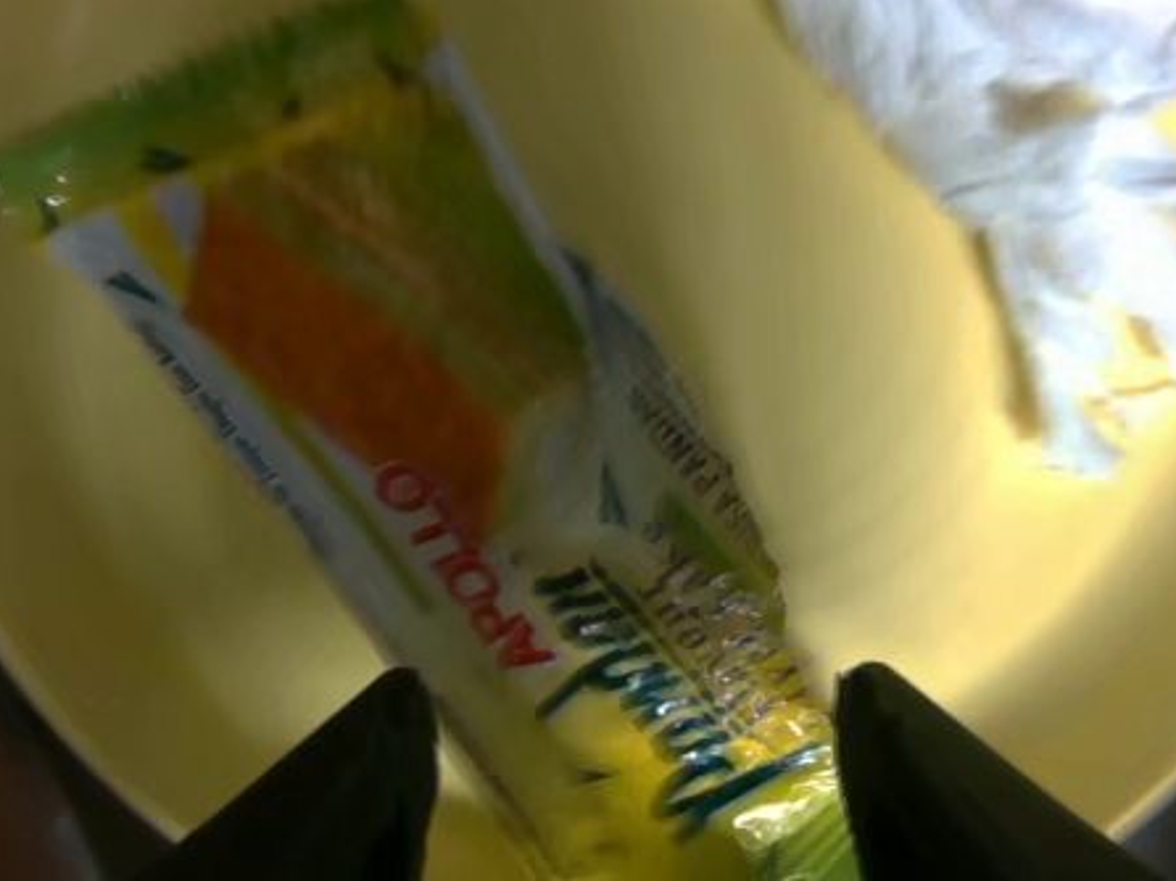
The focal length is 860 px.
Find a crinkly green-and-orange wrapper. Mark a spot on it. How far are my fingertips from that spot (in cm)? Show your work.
Where the fingertips would meet: pixel (618, 711), depth ≈ 9.5 cm
Crinkly green-and-orange wrapper: pixel (283, 199), depth ≈ 10.3 cm
Forward = object depth - fingertip depth = 10.3 - 9.5 = 0.8 cm
Right of the fingertips ≈ -4.0 cm
Down from the fingertips ≈ -5.9 cm
Distance = √(forward² + right² + down²) = √(0.8² + (-4.0)² + (-5.9)²) = 7.2 cm
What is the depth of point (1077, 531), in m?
0.129
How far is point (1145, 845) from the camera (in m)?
0.142
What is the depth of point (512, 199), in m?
0.108
